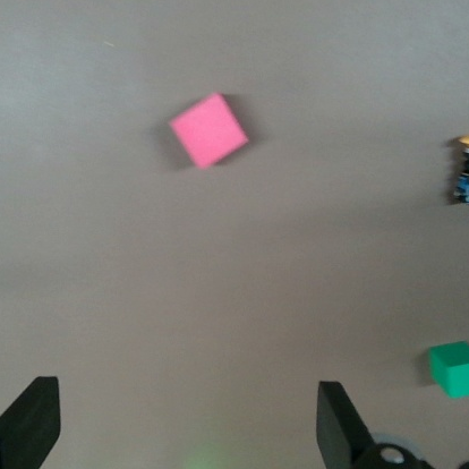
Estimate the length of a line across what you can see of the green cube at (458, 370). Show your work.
True size ≈ 6.8 cm
Endpoints: (454, 343), (463, 396)
Size in pixels = √((463 − 454)² + (396 − 343)²) = 54 px
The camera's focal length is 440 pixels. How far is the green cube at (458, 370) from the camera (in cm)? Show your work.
Depth = focal length × true size / size in pixels = 440 × 6.8 / 54 = 55.4 cm
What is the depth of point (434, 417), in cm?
64.8
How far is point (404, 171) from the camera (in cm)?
54.0
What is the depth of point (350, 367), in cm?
62.1
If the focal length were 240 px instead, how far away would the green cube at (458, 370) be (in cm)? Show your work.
Depth = focal length × true size / size in pixels = 240 × 6.8 / 54 = 30.2 cm
